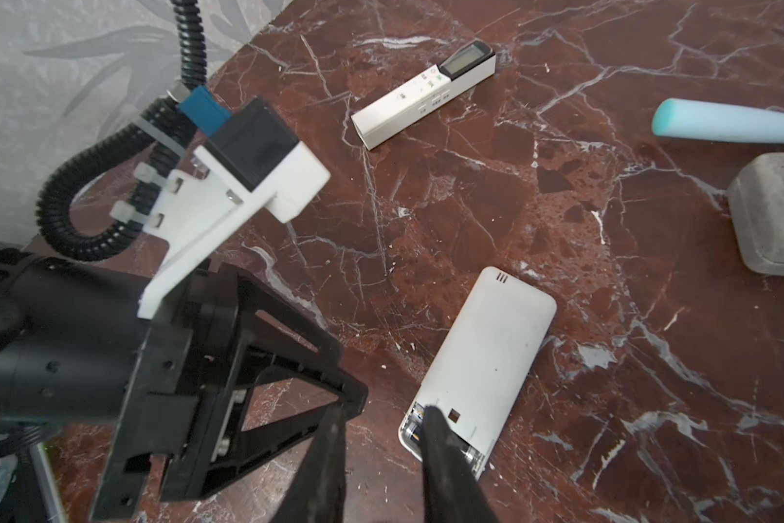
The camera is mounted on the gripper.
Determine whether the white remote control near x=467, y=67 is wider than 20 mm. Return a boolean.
True
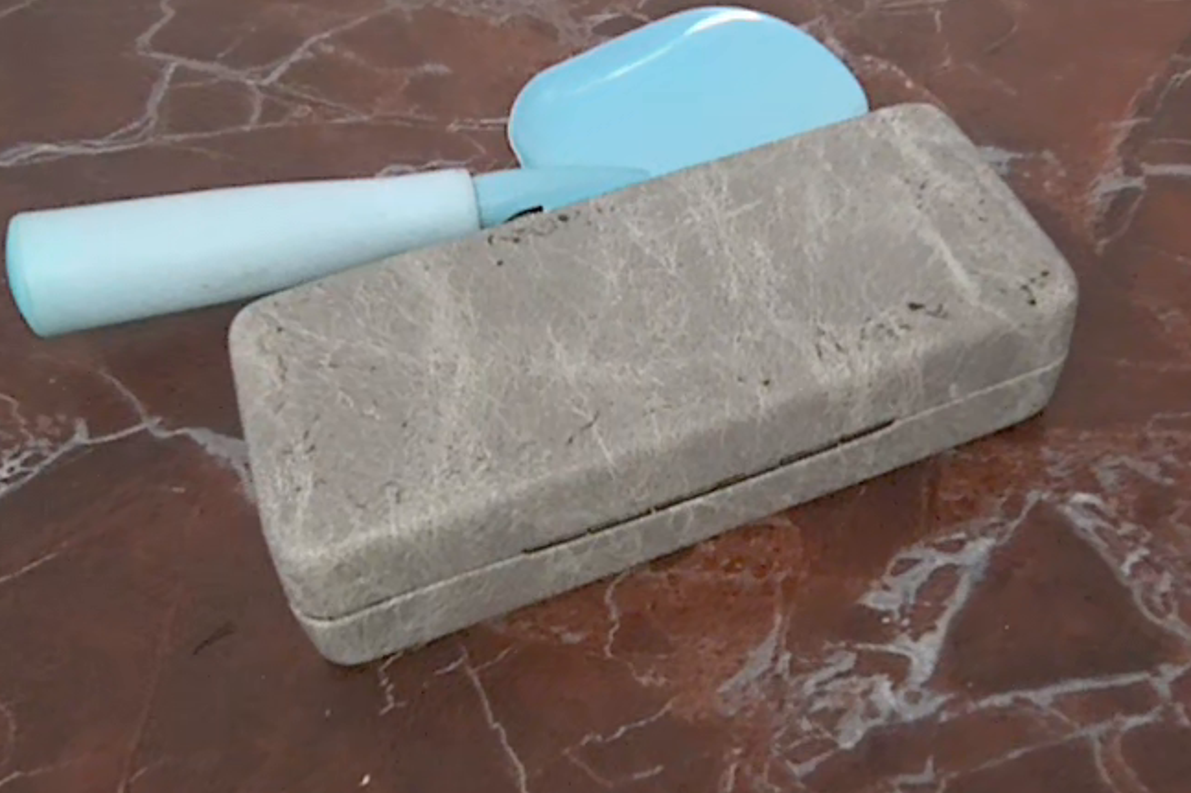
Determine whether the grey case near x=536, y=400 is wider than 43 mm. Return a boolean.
True
